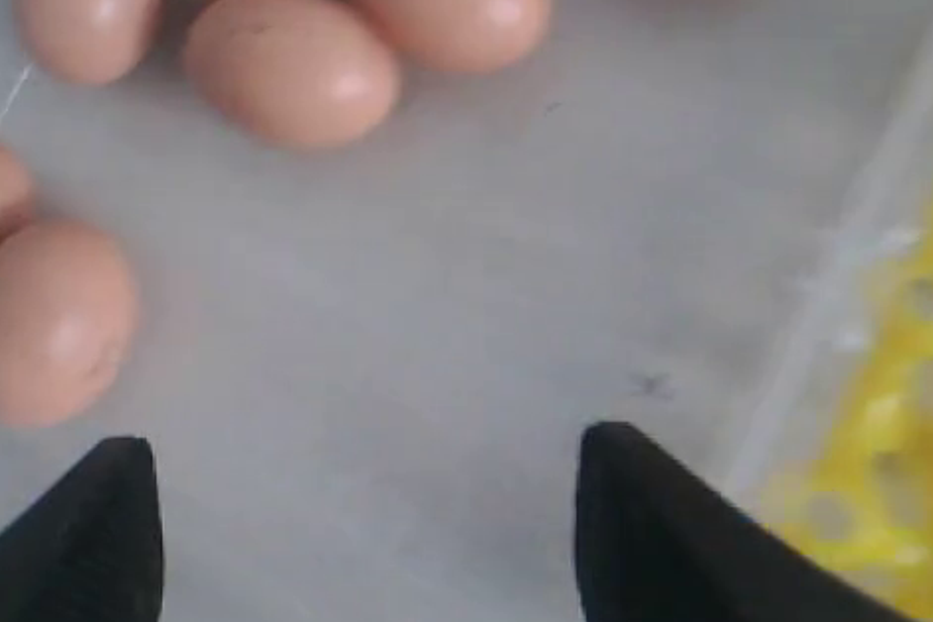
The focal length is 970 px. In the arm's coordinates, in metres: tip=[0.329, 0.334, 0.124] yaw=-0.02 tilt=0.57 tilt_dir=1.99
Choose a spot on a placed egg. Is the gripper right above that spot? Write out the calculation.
Placed egg: at (280, 56)
Where the gripper would land: (489, 442)
Gap right in the image ≈ -0.047 m
Gap up in the image ≈ 0.095 m
Image right, in the arm's axes = (cos(yaw), sin(yaw)) = (cos(-0.02), sin(-0.02)) = (1.000, -0.020)
Image up, in the arm's axes = (-sin(yaw), cos(yaw)) = (0.020, 1.000)
Move = gap right × image right + gap up × image up = -0.047 × (1.000, -0.020) + 0.095 × (0.020, 1.000) = (-0.045, 0.096) m
Target = tip + move = (0.329, 0.334) + (-0.045, 0.096) = (0.284, 0.430) m
Length of the move = √((-0.045)² + 0.096²) = 0.106 m
Lined up (within 0.02 m)? 0.106 ≥ 0.02, so no
